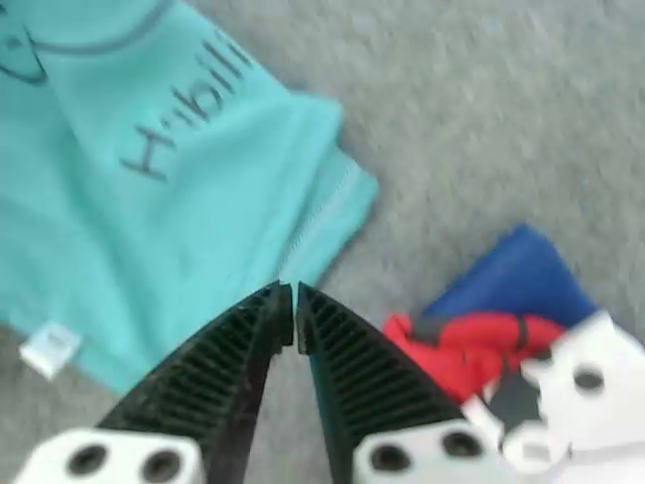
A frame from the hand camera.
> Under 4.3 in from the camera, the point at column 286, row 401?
No.
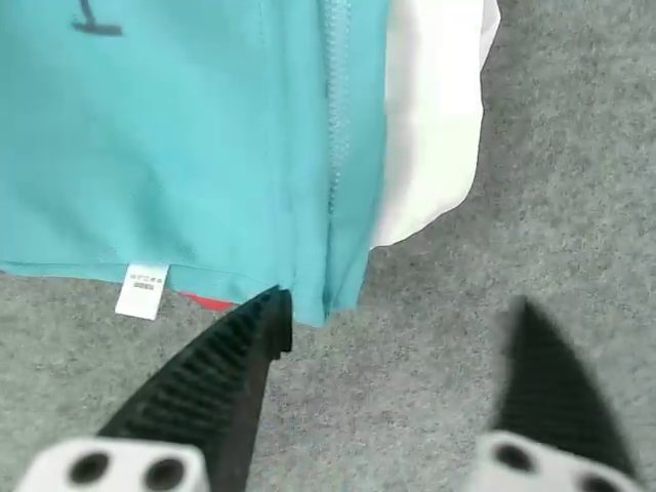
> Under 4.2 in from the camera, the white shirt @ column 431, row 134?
No.
